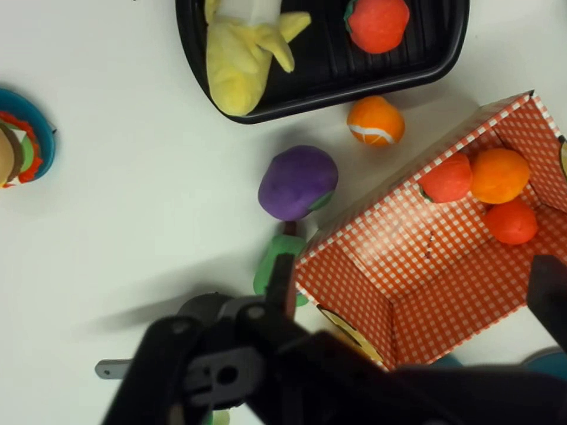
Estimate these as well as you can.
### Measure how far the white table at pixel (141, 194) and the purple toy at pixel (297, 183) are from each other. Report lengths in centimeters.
19.1 cm

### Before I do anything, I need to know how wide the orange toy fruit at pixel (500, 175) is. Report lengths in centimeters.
5.5 cm

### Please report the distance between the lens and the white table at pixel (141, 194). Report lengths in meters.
0.480 m

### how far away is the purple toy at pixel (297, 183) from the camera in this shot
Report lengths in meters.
0.410 m

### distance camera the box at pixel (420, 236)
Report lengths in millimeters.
493 mm

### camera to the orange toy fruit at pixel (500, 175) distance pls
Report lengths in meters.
0.418 m

